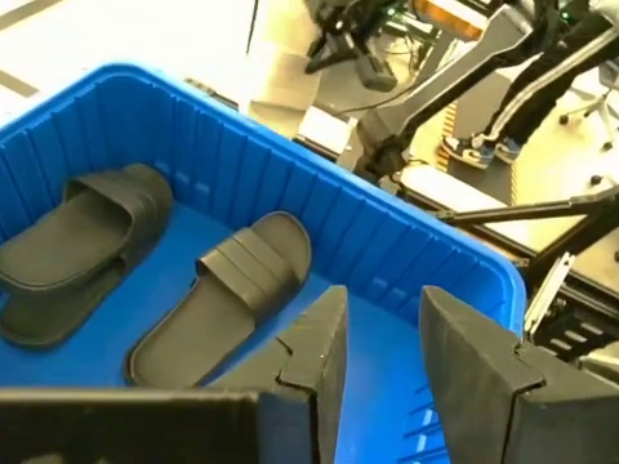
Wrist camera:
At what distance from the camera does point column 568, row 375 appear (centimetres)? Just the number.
5.8
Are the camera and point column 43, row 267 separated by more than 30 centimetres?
Yes
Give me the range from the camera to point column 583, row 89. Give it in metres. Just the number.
2.909
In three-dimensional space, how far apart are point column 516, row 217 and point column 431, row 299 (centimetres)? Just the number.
64.9
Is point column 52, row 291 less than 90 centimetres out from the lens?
Yes
